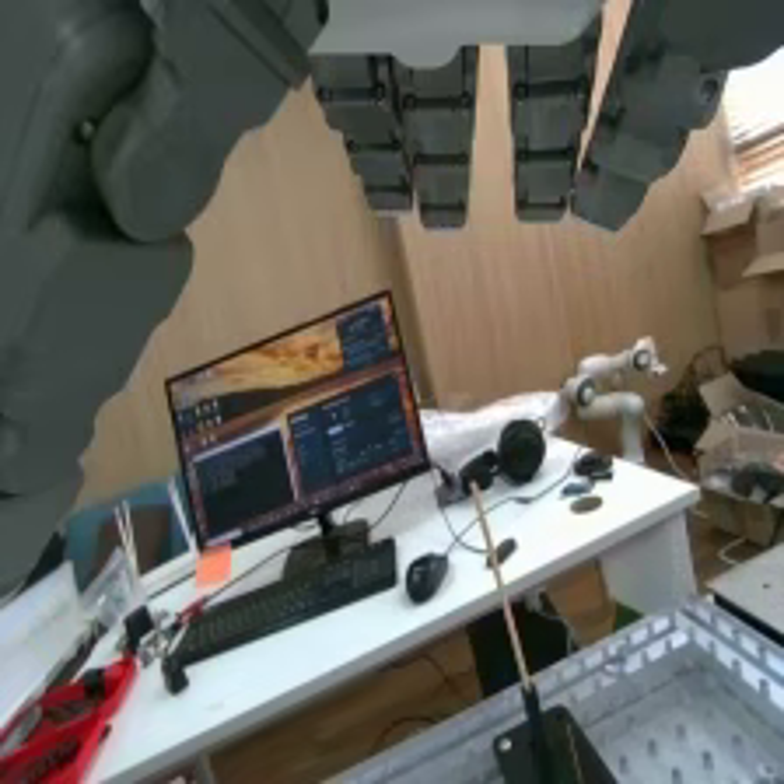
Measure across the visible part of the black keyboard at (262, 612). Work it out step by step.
True size ≈ 41.8 cm
Endpoints: (180, 644), (395, 561)
Apparent size = √((395 − 180)² + (644 − 561)²) = 230 px
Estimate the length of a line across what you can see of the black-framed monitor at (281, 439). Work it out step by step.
True size ≈ 51.5 cm
Endpoints: (184, 461), (416, 409)
Apparent size = √((416 − 184)² + (461 − 409)²) = 238 px
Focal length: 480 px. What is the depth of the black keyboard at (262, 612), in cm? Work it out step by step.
Depth = focal length × true size ÷ apparent size = 480 × 41.8 ÷ 230 = 87.2 cm
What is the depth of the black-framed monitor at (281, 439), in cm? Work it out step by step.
Depth = focal length × true size ÷ apparent size = 480 × 51.5 ÷ 238 = 103.9 cm
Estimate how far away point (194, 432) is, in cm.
104.9
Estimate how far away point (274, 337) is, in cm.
105.8
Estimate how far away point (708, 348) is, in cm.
292.7
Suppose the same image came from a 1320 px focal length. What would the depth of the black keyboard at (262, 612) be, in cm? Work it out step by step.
Depth = focal length × true size ÷ apparent size = 1320 × 41.8 ÷ 230 = 239.9 cm
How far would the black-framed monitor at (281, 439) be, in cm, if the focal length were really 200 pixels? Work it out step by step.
Depth = focal length × true size ÷ apparent size = 200 × 51.5 ÷ 238 = 43.3 cm
